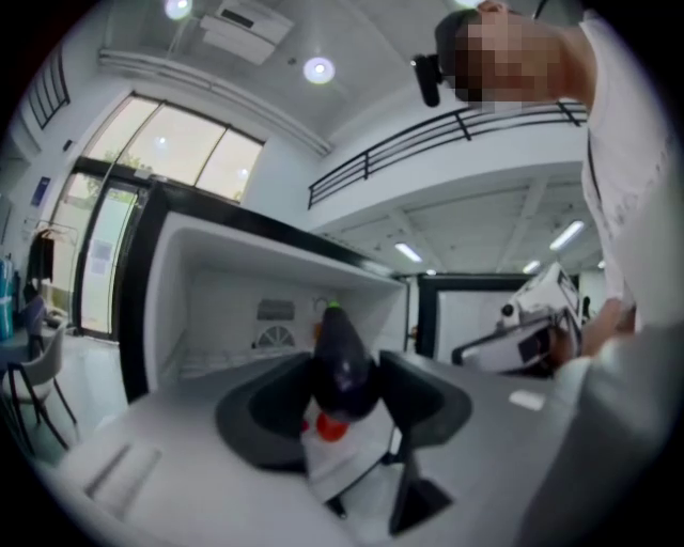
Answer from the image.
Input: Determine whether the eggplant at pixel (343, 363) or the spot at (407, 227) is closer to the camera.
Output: The eggplant at pixel (343, 363)
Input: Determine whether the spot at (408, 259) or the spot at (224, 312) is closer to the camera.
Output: The spot at (224, 312)
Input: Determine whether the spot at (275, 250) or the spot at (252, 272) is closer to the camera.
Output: The spot at (275, 250)
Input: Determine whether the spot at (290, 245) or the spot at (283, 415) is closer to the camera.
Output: The spot at (283, 415)
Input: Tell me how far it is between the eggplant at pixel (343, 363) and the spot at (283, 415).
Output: Roughly 1.6 inches
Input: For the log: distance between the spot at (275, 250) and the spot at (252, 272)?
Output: Roughly 6.5 inches
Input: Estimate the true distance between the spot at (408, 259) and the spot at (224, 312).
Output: Roughly 182.5 inches
